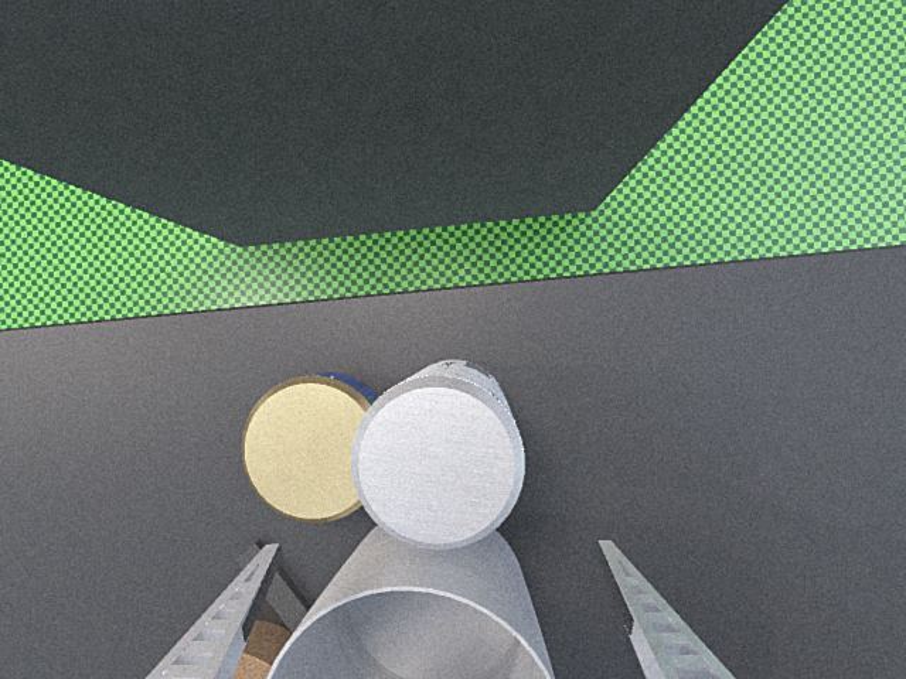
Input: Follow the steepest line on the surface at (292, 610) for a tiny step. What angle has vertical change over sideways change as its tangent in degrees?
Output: 0
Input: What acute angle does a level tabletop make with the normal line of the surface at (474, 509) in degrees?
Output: 90
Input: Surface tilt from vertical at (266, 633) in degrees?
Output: 3
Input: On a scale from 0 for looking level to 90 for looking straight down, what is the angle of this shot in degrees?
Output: 87
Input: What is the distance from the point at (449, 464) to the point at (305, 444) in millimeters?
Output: 124
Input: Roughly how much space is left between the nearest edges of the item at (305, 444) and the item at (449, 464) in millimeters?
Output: 6
